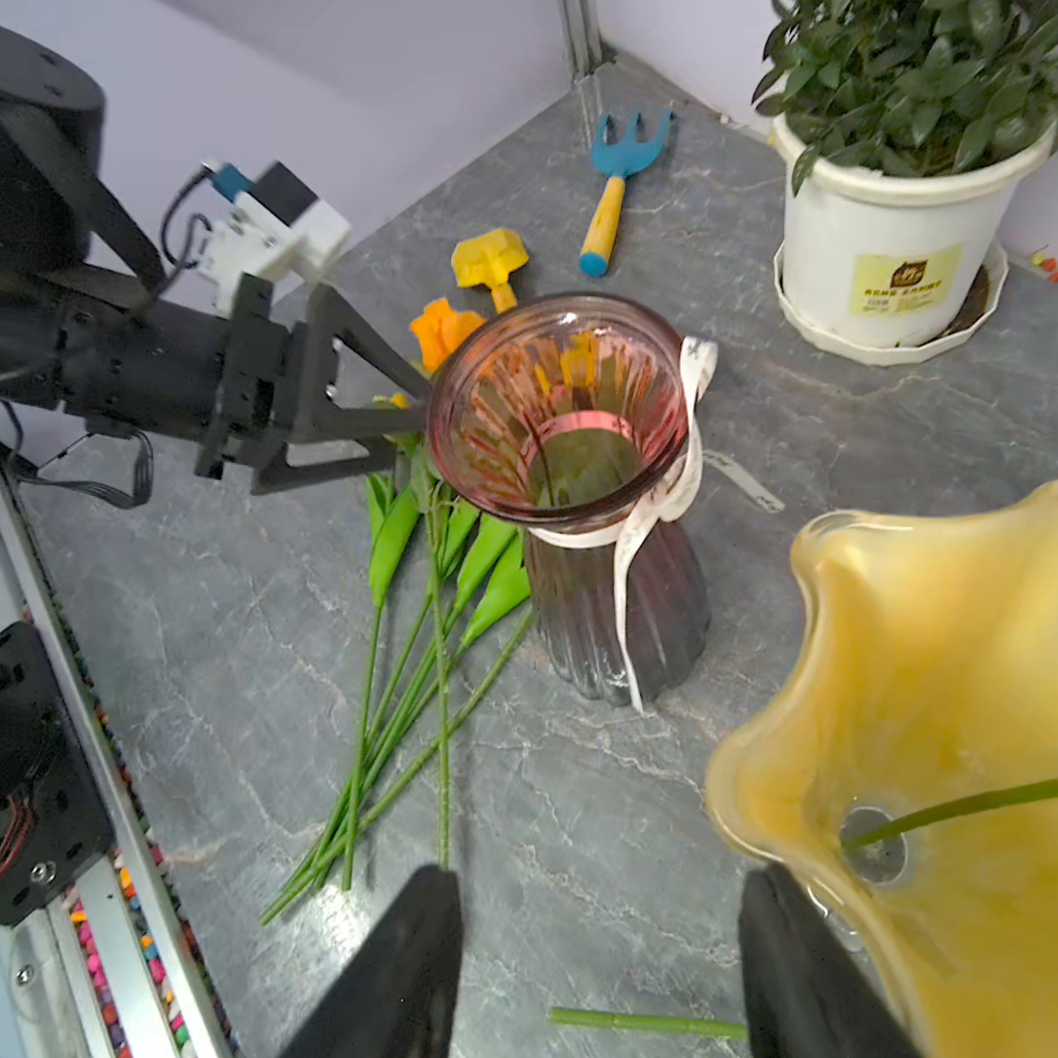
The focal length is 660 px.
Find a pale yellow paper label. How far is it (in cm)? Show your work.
Position in the image: (897, 284)
Edges: (853, 287), (953, 275)
Apparent size = sqrt((953 - 853)**2 + (287 - 275)**2) = 101 px
True size ~ 6.2 cm
Depth = focal length * true size / apparent size = 660 * 6.2 / 101 = 40.5 cm
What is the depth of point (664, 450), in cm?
21.3
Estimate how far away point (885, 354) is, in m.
0.47
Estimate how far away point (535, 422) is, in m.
0.27
